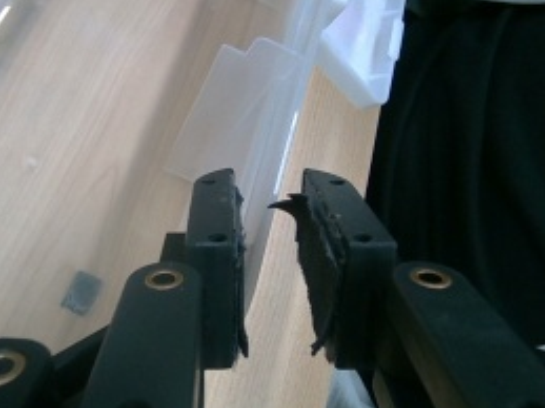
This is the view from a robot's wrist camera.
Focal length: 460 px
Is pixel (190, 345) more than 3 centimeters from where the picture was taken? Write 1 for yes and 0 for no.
1
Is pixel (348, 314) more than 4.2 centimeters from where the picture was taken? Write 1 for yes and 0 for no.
1
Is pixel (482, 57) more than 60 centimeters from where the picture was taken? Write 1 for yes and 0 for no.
0
